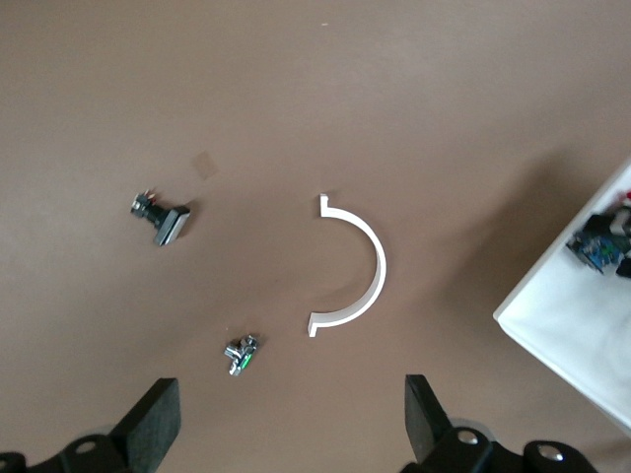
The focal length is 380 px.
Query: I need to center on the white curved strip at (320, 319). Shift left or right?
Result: Should be right.
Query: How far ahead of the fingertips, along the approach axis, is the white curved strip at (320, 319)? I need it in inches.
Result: 13.9in along the approach axis.
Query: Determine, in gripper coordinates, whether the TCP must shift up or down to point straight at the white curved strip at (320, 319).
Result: Move the gripper down.
